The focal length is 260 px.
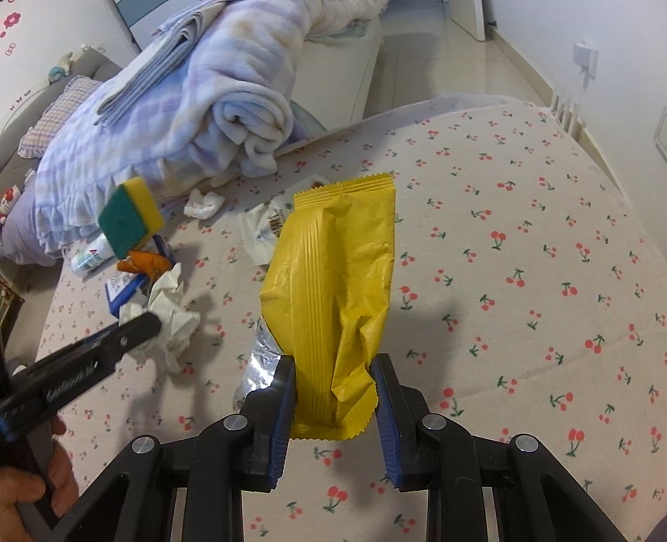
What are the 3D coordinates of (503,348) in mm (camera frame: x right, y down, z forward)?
(112, 46, 158)

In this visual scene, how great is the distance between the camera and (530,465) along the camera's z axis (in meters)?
0.05

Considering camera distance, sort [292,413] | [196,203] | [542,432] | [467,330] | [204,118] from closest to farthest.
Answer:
1. [292,413]
2. [542,432]
3. [467,330]
4. [204,118]
5. [196,203]

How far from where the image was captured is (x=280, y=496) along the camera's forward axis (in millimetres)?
146

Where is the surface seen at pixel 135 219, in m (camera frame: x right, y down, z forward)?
(-0.188, -0.057, 0.221)

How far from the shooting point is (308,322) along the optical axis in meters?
0.12

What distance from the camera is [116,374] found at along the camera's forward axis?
23.0cm

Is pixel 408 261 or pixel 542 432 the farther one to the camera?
pixel 408 261

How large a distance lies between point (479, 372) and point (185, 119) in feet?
1.07

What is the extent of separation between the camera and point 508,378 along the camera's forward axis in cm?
14.7

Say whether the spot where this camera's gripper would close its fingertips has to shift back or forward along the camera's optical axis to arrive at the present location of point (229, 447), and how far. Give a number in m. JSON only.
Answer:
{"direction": "back", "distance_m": 0.066}

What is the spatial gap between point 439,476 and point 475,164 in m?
0.28

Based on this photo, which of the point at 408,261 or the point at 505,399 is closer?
the point at 505,399

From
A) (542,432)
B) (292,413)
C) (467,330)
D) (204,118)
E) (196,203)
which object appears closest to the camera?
(292,413)

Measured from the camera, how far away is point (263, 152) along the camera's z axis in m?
0.26

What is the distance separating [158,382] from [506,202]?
35.6 centimetres

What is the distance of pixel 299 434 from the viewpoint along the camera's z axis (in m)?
0.11

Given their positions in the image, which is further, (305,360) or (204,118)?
(204,118)

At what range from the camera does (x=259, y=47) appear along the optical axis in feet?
0.59

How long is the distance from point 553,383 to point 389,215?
150 millimetres

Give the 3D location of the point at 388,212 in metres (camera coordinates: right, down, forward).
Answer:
(0.026, -0.030, 0.126)

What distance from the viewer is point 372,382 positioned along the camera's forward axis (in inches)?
4.20

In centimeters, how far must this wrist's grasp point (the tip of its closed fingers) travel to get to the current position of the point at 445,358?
8.4

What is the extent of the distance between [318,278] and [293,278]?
1.1 centimetres

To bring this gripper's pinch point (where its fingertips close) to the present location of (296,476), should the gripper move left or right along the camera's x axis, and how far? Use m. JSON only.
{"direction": "left", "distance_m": 0.024}

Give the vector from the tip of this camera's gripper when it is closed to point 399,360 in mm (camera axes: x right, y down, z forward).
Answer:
(43, 17, 46)

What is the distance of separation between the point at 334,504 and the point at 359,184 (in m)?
0.19
